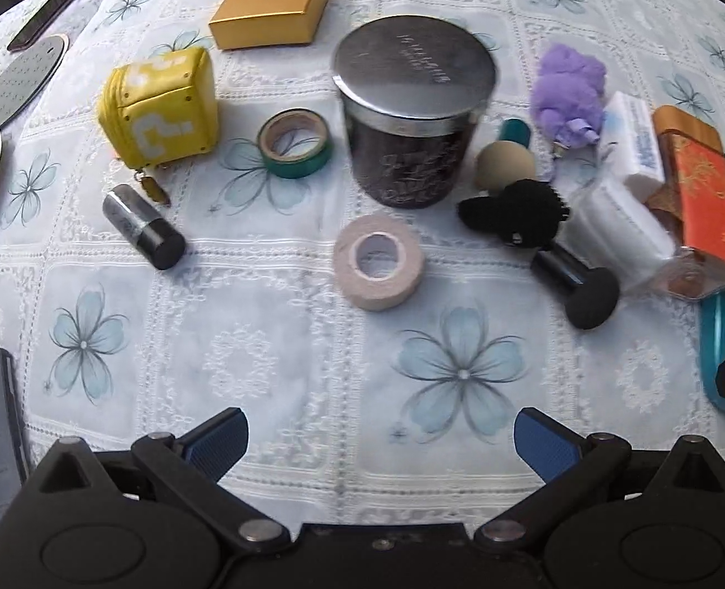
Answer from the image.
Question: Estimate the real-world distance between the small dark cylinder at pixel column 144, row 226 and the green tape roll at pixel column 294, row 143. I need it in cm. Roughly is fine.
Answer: The distance is about 12 cm.

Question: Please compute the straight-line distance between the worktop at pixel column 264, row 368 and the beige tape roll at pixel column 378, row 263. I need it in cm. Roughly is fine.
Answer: The distance is about 9 cm.

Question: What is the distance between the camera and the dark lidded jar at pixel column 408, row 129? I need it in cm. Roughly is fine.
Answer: Roughly 18 cm from the viewpoint.

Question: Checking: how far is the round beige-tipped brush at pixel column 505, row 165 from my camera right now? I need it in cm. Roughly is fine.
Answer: I'd say 23 cm.

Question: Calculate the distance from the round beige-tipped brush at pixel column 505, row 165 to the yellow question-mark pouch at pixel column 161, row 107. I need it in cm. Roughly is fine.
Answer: About 22 cm apart.

